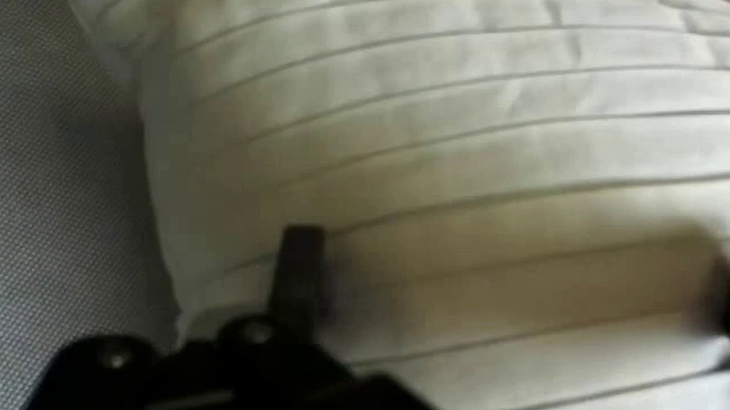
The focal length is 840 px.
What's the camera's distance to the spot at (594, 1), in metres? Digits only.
0.185
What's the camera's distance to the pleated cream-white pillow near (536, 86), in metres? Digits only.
0.166
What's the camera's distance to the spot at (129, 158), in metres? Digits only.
0.255
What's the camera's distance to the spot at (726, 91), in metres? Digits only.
0.176
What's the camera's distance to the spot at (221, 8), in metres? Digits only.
0.174
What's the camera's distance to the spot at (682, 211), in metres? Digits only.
0.159
